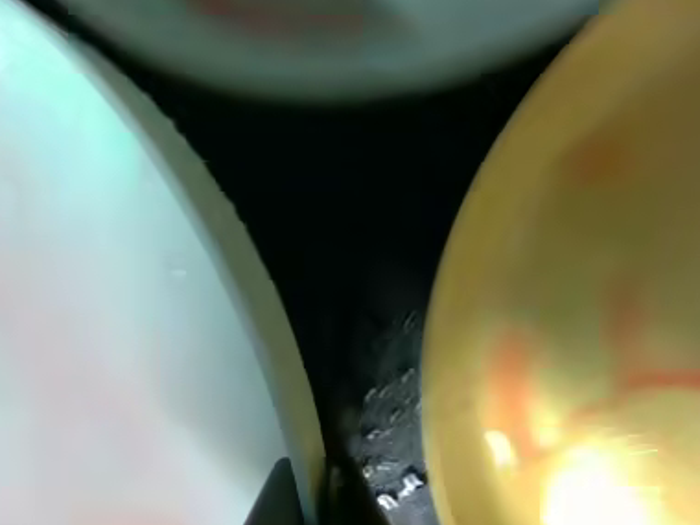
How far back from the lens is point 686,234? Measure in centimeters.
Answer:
11.9 cm
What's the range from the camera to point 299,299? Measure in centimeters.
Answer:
13.6 cm
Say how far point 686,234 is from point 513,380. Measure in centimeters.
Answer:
4.3 cm
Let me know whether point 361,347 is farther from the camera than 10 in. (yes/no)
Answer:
No
